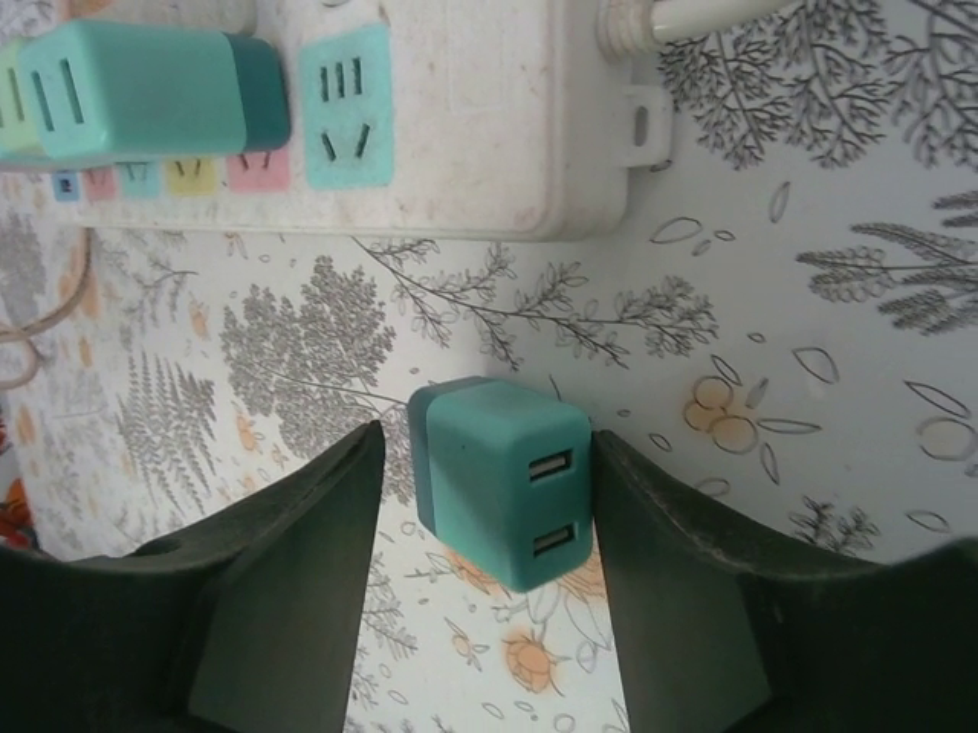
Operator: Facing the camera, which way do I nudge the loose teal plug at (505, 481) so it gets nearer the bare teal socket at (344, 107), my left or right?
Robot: right
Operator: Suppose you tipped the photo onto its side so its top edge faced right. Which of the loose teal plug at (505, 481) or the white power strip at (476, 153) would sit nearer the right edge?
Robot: the white power strip
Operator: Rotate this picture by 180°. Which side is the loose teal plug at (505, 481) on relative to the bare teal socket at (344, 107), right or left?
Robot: left
